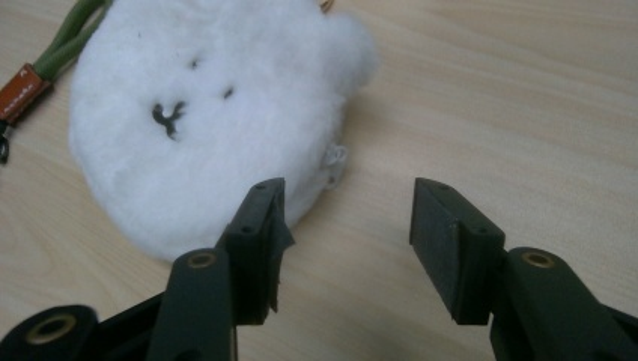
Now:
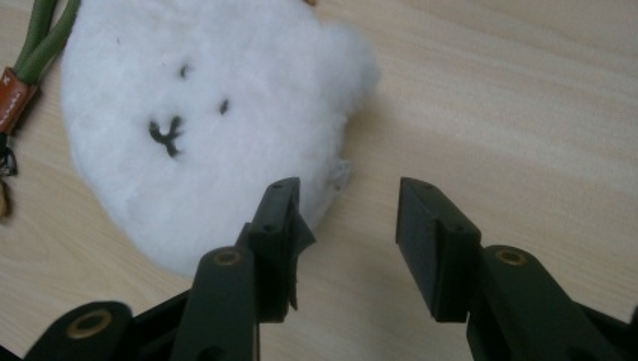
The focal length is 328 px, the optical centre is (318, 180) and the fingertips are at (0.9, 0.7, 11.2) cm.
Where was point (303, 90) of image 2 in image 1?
[307, 72]
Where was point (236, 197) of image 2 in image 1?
[230, 173]
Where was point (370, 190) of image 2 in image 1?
[365, 185]
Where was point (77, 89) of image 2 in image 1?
[91, 72]
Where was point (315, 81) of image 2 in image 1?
[318, 62]
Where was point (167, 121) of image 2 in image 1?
[172, 104]
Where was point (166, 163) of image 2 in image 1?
[163, 140]
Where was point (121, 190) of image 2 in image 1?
[111, 163]
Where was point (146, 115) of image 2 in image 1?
[152, 96]
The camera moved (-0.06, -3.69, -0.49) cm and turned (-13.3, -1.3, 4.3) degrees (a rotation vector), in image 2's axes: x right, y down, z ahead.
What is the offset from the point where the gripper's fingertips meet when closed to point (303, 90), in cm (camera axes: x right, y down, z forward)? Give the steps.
Same point in image 1: (307, 72)
Lens distortion: small
Corrected for the turn = (307, 72) rotated by (13.3, 1.3, -4.3) degrees = (302, -20)
Shift in y = -20 - 90 = -110 px
Pixels from centre = -20 - 180 = -200 px
Depth = (focal length * move down - pixels from centre * move ahead) / shift = (328 * (-3.69) - (-200) * (-0.49)) / (-110) = (-1210.32 - 98) / (-110) = -1308.32 / (-110) = 11.9 cm
Right of the camera = (x - centre x) * depth / focal length = (303 - 318) * 11.9 / 328 = -0.5 cm
Down from the camera = (y - centre y) * depth / focal length = (90 - 180) * 11.9 / 328 = -3.3 cm
From the fingertips = (right, down, depth) - fingertips = (-0.5, -3.3, 11.9) - (0.9, 0.7, 11.2) = (-1.4, -4.0, 0.7) cm
Would closing now pinch that exact spot? no
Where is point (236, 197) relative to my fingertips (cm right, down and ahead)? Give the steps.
Same point in image 1: (230, 173)
Lens distortion: small
Corrected for the turn = (230, 173) rotated by (13.3, 1.3, -4.3) degrees = (232, 102)
Shift in y = 102 - 197 = -95 px
Pixels from centre = 102 - 180 = -78 px
Depth = (focal length * move down - pixels from centre * move ahead) / shift = (328 * (-3.69) - (-78) * (-0.49)) / (-95) = (-1210.32 - 38.22) / (-95) = -1248.54 / (-95) = 13.1 cm
Right of the camera = (x - centre x) * depth / focal length = (236 - 318) * 13.1 / 328 = -3.3 cm
Down from the camera = (y - centre y) * depth / focal length = (197 - 180) * 13.1 / 328 = 0.7 cm
From the fingertips = (right, down, depth) - fingertips = (-3.3, 0.7, 13.1) - (0.9, 0.7, 11.2) = (-4.2, 0.0, 1.9) cm
Would closing now pinch that exact spot? no
